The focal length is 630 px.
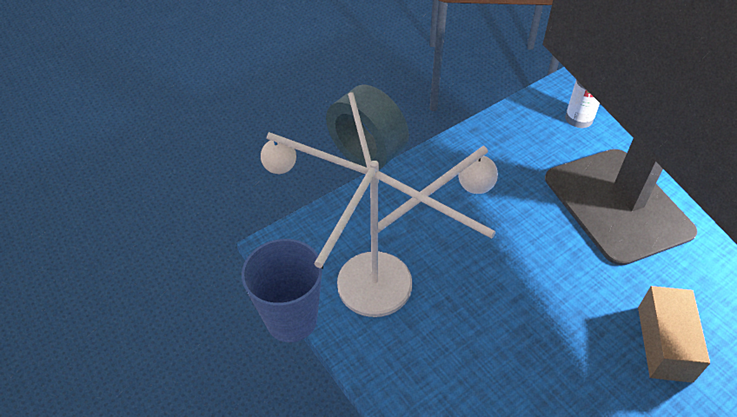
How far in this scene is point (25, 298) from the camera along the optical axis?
1760mm

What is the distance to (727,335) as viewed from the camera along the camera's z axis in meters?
0.911

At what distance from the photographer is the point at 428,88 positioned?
2.330 m

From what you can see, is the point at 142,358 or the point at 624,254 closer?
the point at 624,254

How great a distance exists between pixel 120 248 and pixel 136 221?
0.354 feet

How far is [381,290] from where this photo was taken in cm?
95.0

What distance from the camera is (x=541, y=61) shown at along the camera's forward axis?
2427 mm

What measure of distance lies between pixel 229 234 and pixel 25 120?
0.947 meters

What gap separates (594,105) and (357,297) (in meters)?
0.576

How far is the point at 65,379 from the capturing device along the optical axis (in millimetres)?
1604

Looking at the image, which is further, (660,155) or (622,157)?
(622,157)

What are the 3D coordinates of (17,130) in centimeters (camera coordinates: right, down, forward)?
(-121.8, -27.0, 220.4)

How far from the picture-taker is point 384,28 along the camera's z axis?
257.9 centimetres

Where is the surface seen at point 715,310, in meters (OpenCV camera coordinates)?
(0.513, 0.151, 0.938)

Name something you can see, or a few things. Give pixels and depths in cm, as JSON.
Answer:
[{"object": "ball", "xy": [277, 157], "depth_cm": 74.8}, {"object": "box", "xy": [673, 334], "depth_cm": 84.7}, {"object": "cup", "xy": [284, 282], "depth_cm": 75.1}]

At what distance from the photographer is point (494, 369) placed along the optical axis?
881 mm

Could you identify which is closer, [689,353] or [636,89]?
[689,353]

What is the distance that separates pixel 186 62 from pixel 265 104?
1.371 ft
